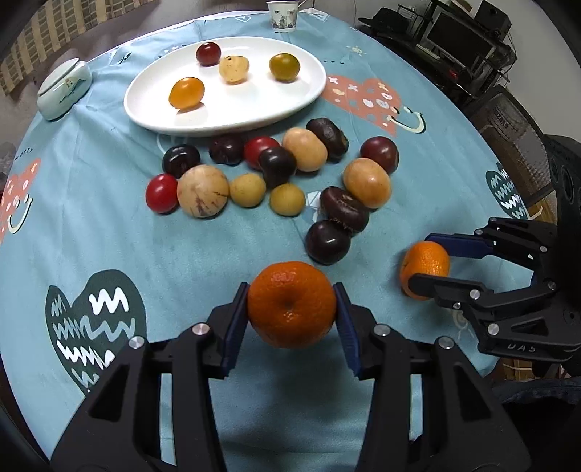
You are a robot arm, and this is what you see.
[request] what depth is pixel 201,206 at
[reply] approximately 15.2 cm
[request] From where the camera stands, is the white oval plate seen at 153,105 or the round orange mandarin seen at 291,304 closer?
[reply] the round orange mandarin
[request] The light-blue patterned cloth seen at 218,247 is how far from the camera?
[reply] approximately 16.2 cm
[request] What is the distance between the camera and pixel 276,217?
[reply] approximately 17.8 cm
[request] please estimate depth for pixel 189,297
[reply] approximately 14.4 cm
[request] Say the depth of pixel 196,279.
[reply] approximately 14.9 cm
